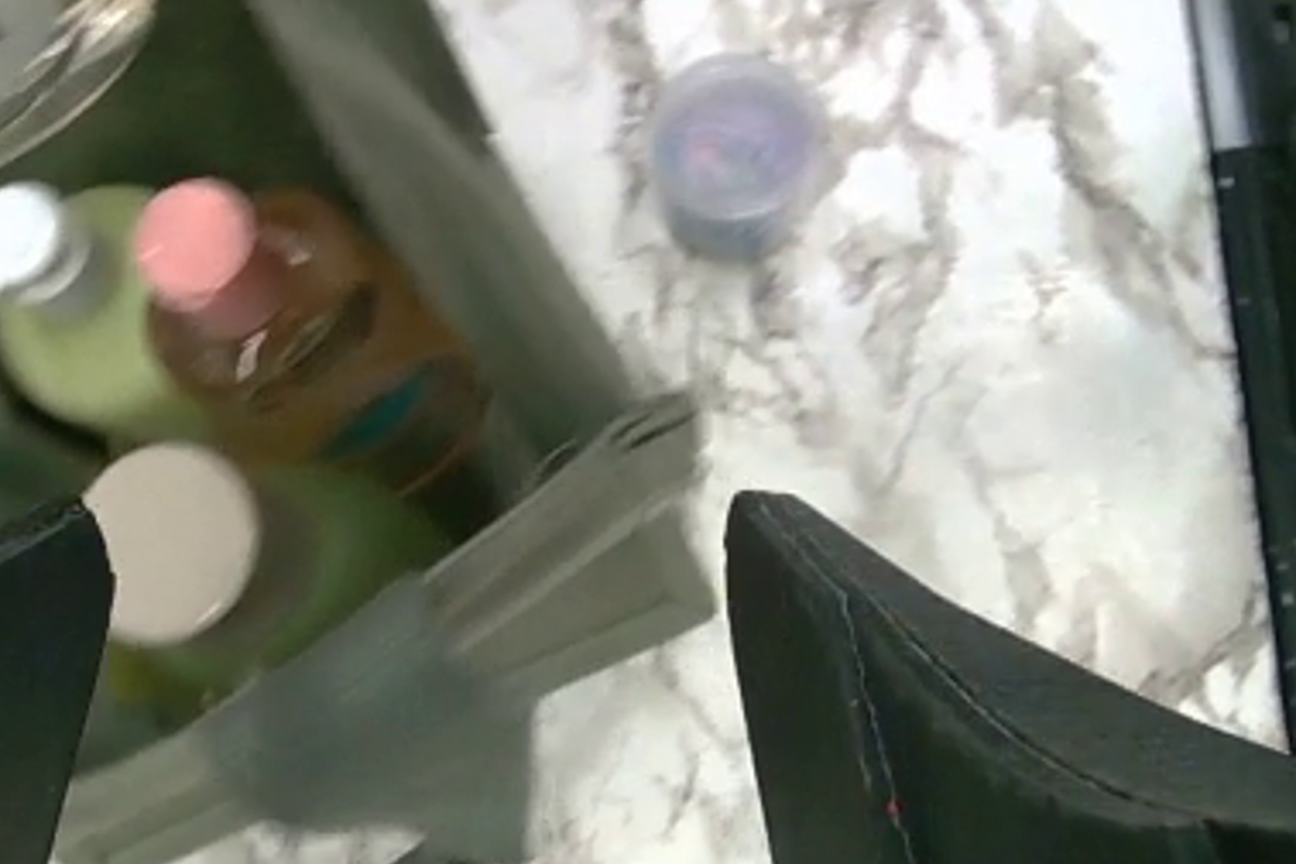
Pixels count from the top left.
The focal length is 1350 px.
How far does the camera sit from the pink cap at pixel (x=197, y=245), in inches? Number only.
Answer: 12.5
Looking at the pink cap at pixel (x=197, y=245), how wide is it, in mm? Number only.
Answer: 29
